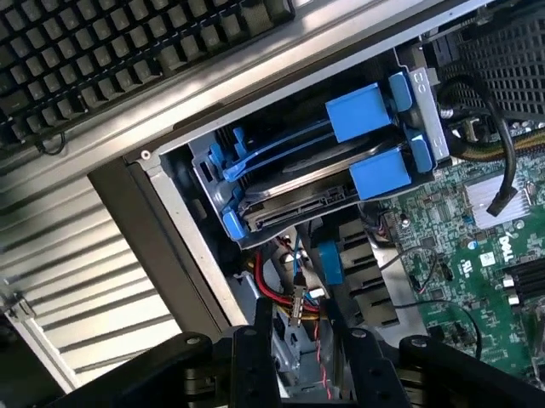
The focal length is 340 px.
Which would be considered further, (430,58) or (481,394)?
(430,58)

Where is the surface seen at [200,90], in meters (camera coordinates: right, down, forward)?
(-0.068, -0.111, 0.315)

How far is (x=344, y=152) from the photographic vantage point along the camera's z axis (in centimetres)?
18.9

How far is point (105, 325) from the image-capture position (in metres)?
0.436

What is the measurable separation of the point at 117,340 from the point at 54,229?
0.166m

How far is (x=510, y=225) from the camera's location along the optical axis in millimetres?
298

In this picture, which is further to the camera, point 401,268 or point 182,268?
point 401,268

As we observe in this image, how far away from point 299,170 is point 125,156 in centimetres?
9.5

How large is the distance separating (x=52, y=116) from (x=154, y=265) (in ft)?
0.706

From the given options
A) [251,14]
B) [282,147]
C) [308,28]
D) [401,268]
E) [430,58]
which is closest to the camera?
[430,58]

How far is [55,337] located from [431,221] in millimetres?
504

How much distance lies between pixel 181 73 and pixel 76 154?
0.510 ft

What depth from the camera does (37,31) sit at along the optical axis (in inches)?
11.25

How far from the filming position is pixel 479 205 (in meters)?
0.287

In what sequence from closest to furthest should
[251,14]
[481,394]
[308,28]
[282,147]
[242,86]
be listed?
[481,394], [282,147], [251,14], [308,28], [242,86]

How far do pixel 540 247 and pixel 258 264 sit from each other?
27.6 centimetres

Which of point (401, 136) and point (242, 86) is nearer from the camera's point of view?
point (401, 136)

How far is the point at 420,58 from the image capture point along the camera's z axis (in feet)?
0.515

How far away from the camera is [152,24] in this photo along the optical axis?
268 millimetres

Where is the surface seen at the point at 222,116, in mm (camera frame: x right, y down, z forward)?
(-23, -42, 154)

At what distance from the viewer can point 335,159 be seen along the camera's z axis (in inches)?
7.27

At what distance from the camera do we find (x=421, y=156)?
15.6 cm

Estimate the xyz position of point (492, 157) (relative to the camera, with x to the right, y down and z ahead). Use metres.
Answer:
(0.141, -0.032, 0.211)
